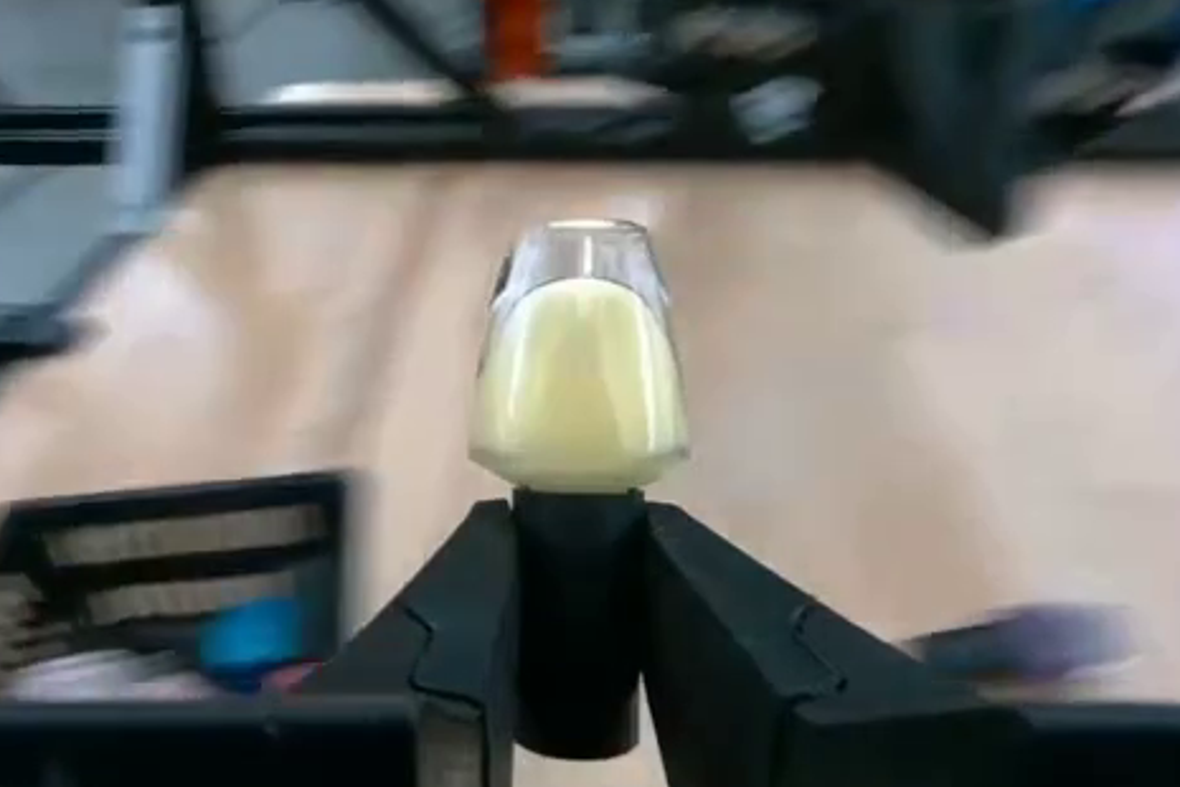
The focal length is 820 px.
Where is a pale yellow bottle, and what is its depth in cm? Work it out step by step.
Pixel: (577, 397)
Edges: (483, 356), (676, 356)
Span in pixels = 676 - 483 = 193 px
Actual span ~ 2.3 cm
Depth = focal length * actual span / span in pixels = 820 * 2.3 / 193 = 9.8 cm
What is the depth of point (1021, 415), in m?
0.34
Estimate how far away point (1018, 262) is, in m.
0.44
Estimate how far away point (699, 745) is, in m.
0.08
